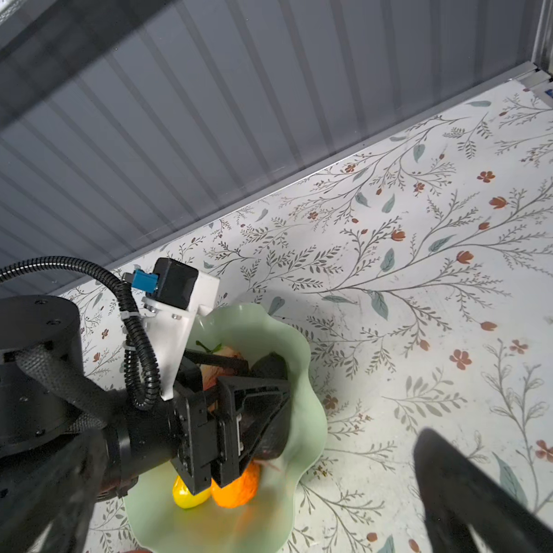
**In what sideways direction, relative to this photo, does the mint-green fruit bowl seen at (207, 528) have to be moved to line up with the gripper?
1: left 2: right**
2

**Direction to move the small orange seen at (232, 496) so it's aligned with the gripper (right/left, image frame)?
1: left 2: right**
2

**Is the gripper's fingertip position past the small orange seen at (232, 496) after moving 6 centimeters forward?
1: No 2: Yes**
1

